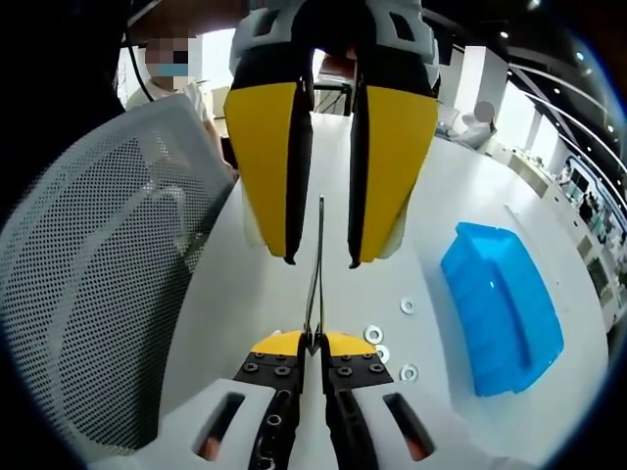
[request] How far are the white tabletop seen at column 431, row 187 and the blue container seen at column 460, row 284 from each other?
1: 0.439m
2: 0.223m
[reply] 2
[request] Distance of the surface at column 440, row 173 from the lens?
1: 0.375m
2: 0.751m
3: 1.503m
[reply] 1
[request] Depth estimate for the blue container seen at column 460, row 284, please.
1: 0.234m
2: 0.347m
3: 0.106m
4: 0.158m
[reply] 4
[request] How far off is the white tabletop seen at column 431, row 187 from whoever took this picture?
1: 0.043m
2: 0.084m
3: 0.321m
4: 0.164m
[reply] 3
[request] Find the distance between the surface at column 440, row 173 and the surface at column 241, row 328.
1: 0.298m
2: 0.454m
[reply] 2
